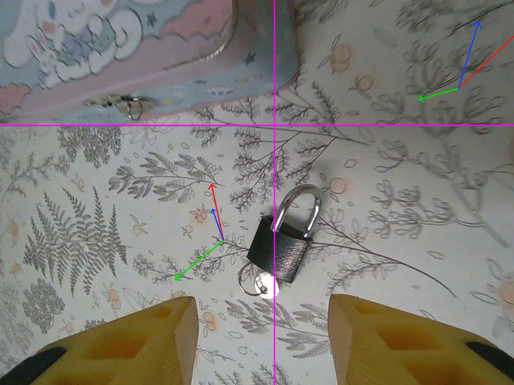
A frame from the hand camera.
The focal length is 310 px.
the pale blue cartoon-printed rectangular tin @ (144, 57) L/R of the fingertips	left
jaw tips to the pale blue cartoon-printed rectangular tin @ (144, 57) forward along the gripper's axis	2.8 inches
